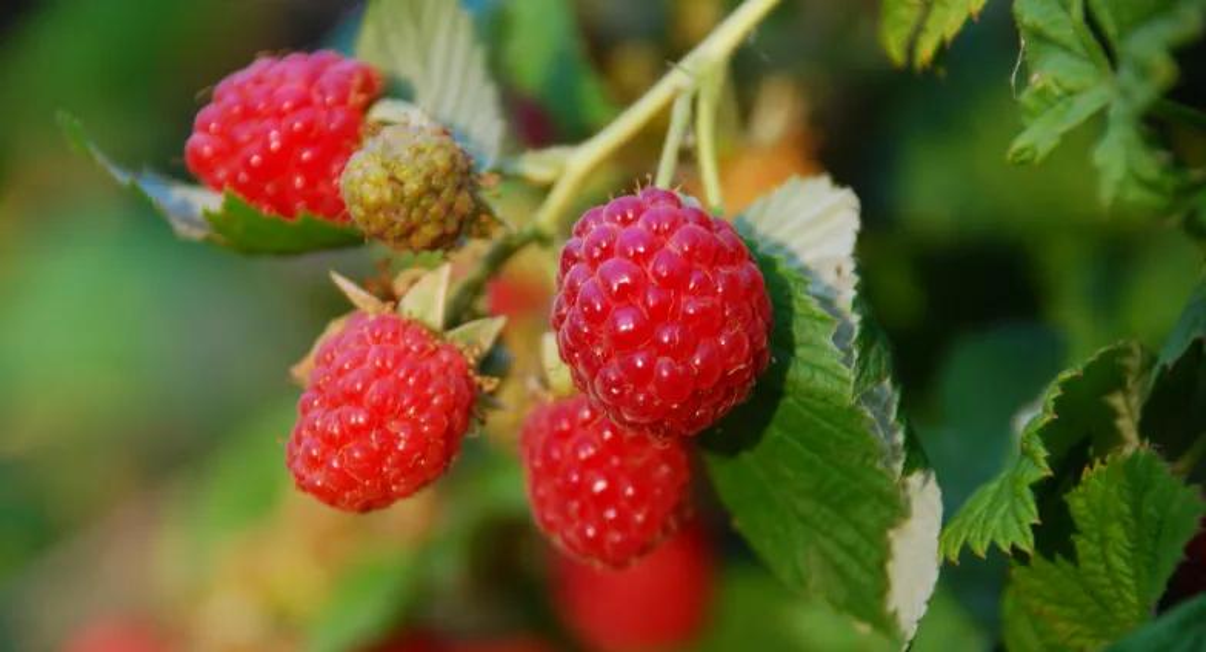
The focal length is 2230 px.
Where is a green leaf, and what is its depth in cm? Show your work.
Position in the image: (825, 428)
Edges: (785, 185), (859, 618)
Size in pixels = √((859 - 785)² + (618 - 185)²) = 439 px
Actual size ≈ 3.8 cm
Depth = focal length × actual size / size in pixels = 2230 × 3.8 / 439 = 19.3 cm
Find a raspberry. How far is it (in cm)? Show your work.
Position in the image: (660, 314)
Edges: (620, 197), (700, 428)
Size in pixels = √((700 - 620)² + (428 - 197)²) = 244 px
Actual size ≈ 2.0 cm
Depth = focal length × actual size / size in pixels = 2230 × 2.0 / 244 = 18.3 cm
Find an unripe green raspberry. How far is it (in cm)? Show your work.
Position in the image: (413, 188)
Edges: (348, 160), (485, 220)
Size in pixels = √((485 - 348)² + (220 - 160)²) = 150 px
Actual size ≈ 1.3 cm
Depth = focal length × actual size / size in pixels = 2230 × 1.3 / 150 = 19.3 cm
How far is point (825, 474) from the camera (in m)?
0.194
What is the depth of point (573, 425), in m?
0.202
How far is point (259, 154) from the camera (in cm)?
20.1
